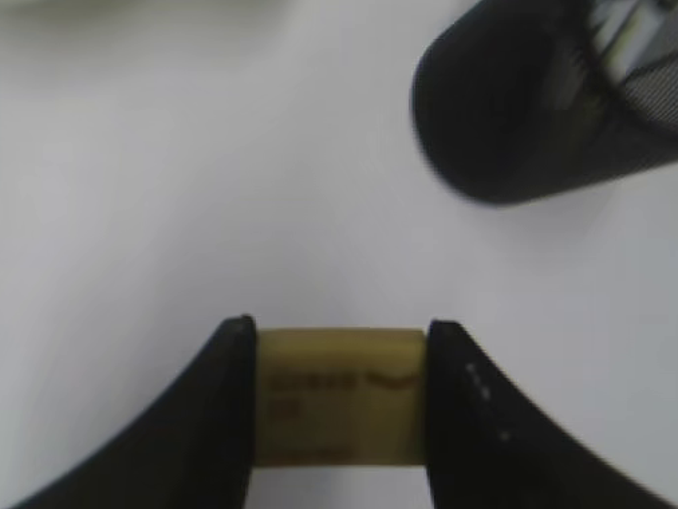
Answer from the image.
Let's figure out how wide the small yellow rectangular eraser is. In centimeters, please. 2.5cm
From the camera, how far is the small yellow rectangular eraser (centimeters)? Close to 10.1cm.
